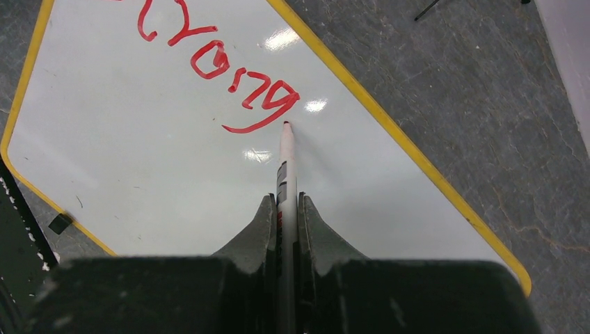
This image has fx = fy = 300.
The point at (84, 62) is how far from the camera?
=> About 19.8 cm.
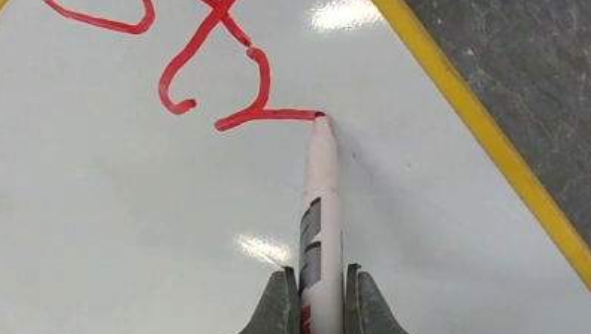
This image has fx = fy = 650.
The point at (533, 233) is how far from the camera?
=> About 16.7 cm.
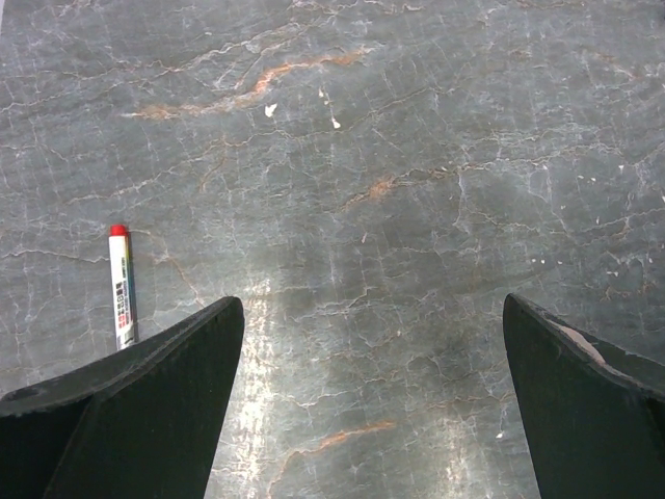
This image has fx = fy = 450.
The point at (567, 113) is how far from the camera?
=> About 33.2 cm.
